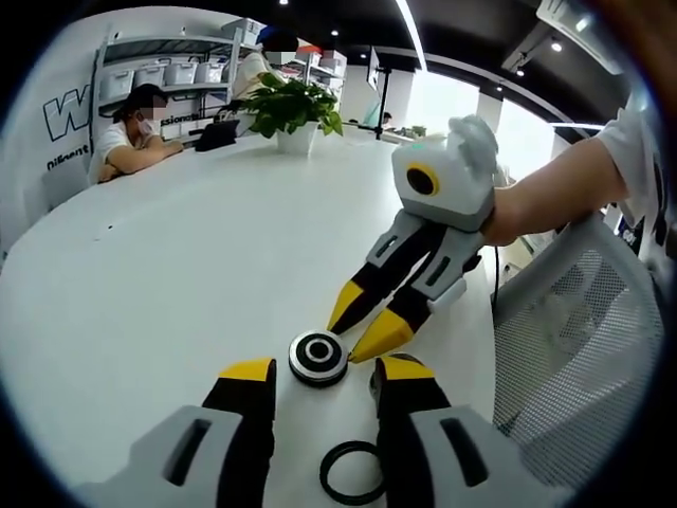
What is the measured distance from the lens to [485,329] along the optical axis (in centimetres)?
20.1

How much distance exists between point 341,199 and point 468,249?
1.032 ft

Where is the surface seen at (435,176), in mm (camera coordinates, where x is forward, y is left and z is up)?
(132, -66, 55)

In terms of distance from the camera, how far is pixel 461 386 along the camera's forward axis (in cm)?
14.7

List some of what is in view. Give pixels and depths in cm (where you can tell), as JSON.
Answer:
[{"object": "person", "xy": [132, 139]}, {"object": "mesh chair", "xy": [571, 350]}, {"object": "long white table", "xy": [160, 266], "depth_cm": 20.8}, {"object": "potted plant", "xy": [297, 106], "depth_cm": 59.1}]

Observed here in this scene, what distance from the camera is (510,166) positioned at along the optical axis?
3.533 m

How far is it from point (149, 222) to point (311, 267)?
299 mm

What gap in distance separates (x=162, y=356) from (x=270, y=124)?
735 mm

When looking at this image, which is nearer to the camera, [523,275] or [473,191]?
[473,191]

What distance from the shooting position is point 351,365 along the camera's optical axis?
159 millimetres

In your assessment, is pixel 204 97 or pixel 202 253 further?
pixel 204 97

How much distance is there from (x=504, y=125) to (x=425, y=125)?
6.352 feet

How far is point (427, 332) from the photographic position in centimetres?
19.4

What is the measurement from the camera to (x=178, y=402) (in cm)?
10.5

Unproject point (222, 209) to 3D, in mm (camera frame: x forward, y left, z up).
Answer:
(339, 192, 84)

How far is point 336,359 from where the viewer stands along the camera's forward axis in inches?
5.65

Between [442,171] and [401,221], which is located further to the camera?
[401,221]

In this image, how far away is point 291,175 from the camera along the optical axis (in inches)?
20.61
